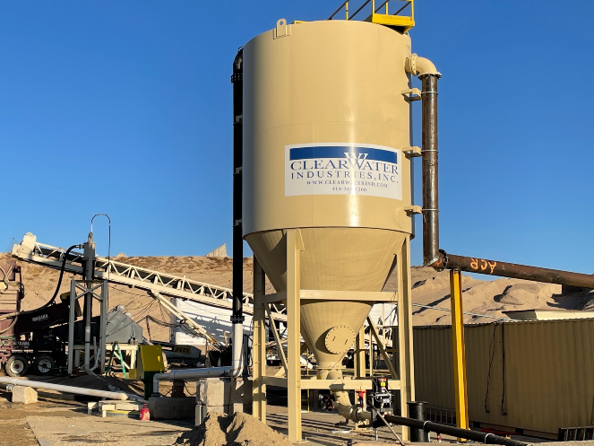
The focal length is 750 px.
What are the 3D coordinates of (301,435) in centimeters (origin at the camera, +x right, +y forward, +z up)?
(8, 1380, -393)

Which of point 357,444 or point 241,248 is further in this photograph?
point 241,248

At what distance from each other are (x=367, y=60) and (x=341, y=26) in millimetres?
781

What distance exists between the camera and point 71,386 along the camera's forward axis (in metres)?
22.9

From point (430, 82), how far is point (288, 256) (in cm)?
445

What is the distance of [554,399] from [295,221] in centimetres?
658

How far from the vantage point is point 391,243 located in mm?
13730

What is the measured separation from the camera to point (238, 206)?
17137mm

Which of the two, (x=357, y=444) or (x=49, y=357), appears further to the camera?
(x=49, y=357)

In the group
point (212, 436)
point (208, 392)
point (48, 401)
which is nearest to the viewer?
point (212, 436)

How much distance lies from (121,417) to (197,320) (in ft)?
61.2

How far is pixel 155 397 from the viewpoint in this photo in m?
18.6

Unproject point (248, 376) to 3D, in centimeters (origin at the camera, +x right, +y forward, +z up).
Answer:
(-109, 1674, -344)

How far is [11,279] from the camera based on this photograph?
106 feet

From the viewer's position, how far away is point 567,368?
48.9 ft

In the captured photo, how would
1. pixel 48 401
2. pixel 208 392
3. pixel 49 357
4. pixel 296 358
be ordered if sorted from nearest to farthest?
pixel 296 358, pixel 208 392, pixel 48 401, pixel 49 357

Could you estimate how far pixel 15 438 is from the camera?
14.7 metres

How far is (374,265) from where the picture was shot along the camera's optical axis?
13.7 meters

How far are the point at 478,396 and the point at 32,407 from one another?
12.2 meters

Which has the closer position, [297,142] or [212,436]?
[212,436]

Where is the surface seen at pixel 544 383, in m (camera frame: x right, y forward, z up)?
(5.07, 15.40, -3.29)

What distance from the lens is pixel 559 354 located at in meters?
15.1

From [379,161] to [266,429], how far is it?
241 inches
